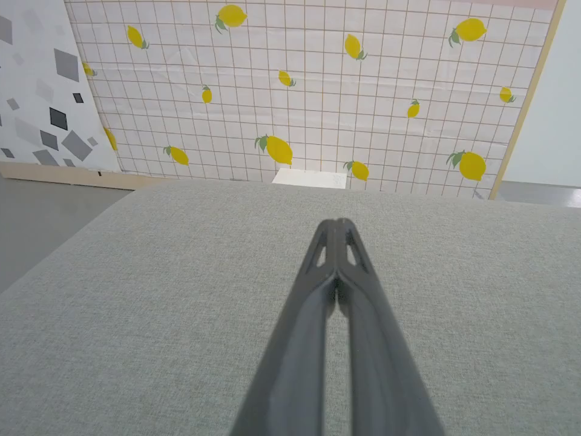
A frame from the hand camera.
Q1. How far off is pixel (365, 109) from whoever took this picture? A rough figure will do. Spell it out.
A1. Seventy-nine centimetres.

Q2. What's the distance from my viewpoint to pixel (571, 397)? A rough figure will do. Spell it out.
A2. Seventeen centimetres.

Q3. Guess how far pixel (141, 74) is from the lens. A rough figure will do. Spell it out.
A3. Eighty-seven centimetres.

